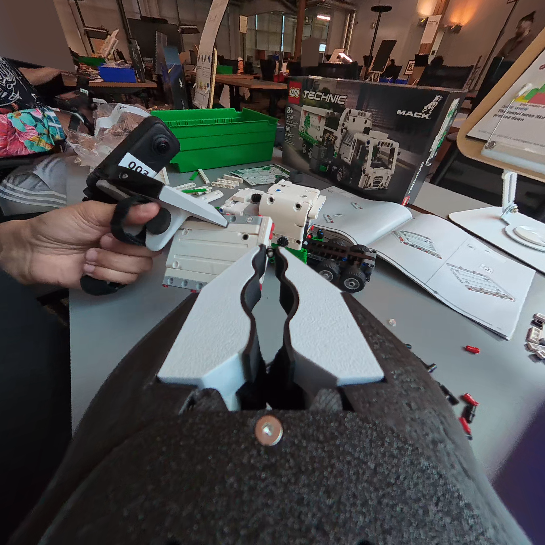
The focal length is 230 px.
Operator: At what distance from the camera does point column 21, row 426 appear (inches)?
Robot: roughly 6.4 in
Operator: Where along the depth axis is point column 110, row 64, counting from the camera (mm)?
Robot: roughly 2141 mm
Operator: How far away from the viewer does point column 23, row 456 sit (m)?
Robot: roughly 0.156 m
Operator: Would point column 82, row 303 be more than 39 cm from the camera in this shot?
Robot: no
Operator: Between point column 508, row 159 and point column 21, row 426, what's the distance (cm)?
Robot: roughly 59.9 cm
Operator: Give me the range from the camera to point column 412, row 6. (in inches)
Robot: roughly 196.2 in
